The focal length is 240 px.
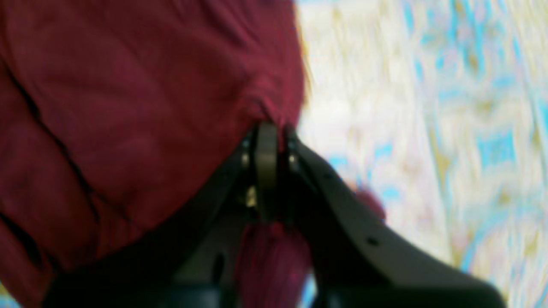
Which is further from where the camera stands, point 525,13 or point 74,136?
point 525,13

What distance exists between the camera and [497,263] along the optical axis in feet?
0.503

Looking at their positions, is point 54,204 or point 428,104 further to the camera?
point 428,104

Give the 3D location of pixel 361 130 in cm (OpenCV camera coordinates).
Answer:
(6.1, -1.7, 16.4)

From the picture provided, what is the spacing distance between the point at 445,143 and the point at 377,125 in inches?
1.91

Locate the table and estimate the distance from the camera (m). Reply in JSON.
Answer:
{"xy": [428, 106], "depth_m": 0.165}

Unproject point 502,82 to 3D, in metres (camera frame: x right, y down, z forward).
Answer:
(0.165, -0.052, 0.167)

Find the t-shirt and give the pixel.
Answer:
(129, 106)

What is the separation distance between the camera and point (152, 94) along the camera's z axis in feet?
0.459

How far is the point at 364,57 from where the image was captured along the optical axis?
0.170m

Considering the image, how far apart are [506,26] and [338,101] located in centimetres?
14.2

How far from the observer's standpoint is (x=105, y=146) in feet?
0.438

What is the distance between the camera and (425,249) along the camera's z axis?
0.154 m

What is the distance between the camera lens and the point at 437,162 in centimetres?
16.1

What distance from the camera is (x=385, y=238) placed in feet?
0.190

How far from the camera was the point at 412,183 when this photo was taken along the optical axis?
0.159m

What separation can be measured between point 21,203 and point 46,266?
0.039 meters

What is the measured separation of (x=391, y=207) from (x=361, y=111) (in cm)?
6.8
